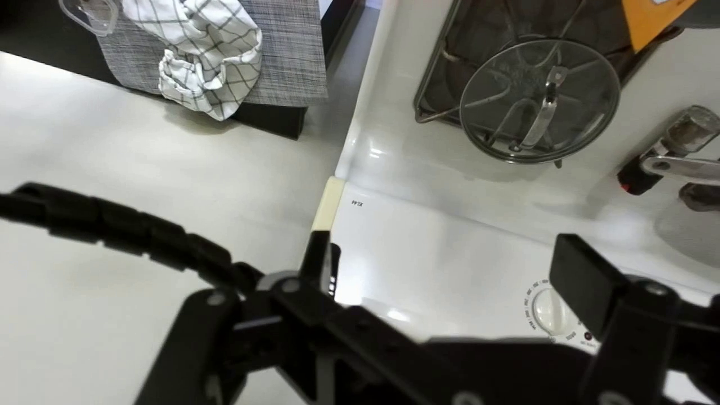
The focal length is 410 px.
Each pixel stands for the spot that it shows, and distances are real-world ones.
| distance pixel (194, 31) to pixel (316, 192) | 0.342 metres. |
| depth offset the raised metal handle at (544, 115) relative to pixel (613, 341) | 0.364 metres. |
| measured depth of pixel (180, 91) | 0.747 metres. |
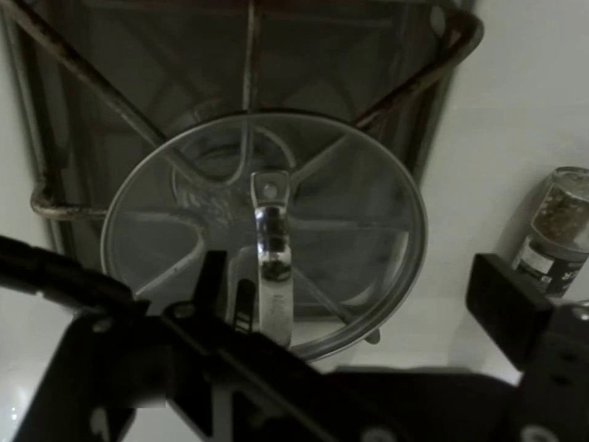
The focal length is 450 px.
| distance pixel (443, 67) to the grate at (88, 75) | 0.152 metres. |
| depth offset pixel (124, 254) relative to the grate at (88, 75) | 0.051 metres. |
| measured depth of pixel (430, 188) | 0.277 metres. |
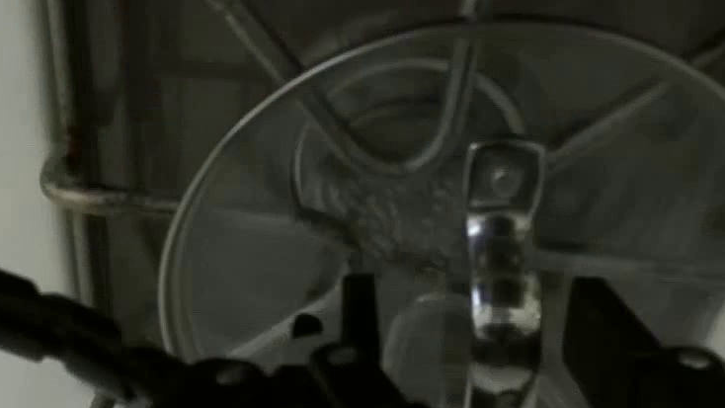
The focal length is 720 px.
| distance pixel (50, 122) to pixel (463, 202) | 0.125 metres. |
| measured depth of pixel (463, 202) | 0.175 metres. |
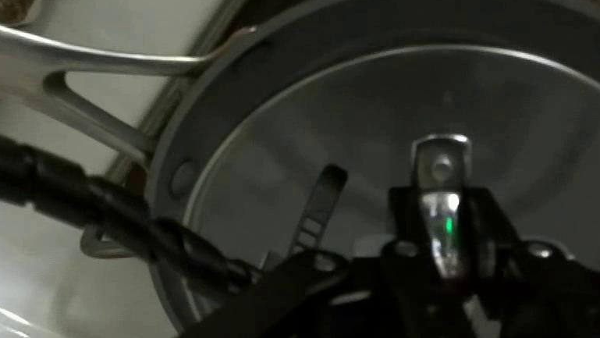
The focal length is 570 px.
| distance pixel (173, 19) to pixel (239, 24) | 0.029 metres. |
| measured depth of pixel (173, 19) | 0.259 metres. |
